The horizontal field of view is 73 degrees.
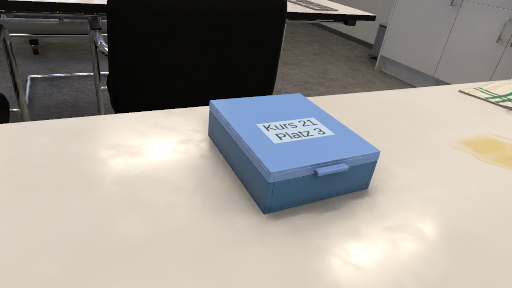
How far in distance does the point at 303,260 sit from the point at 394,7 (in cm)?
335.0

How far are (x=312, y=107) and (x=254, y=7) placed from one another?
2.088 feet

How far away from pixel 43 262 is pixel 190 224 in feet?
0.240

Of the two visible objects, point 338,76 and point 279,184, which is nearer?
point 279,184

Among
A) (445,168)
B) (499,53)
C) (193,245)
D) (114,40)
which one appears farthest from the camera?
(499,53)

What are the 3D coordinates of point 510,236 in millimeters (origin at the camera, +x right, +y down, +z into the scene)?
(164, 60, 222)

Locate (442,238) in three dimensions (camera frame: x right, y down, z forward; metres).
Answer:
(0.115, 0.058, 0.213)

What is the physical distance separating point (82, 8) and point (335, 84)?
2267mm

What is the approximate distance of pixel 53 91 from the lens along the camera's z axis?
2095mm

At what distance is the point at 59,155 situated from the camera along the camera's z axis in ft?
0.794

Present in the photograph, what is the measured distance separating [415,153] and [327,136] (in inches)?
4.38

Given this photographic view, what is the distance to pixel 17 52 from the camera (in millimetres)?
2613

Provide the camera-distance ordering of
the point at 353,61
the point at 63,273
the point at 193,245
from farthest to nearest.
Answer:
the point at 353,61
the point at 193,245
the point at 63,273

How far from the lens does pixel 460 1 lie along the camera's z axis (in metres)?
2.525

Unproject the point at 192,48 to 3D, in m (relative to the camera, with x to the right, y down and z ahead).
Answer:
(-0.153, -0.230, 0.829)

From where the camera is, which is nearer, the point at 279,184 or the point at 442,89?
the point at 279,184

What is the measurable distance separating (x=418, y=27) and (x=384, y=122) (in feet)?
9.634

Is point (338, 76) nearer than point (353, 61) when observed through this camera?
Yes

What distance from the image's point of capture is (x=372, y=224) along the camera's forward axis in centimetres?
21.7

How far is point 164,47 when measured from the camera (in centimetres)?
80.6

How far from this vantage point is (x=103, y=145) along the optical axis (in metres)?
0.259

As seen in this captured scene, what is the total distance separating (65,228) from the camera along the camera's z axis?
0.185m

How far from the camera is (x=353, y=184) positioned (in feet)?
0.784
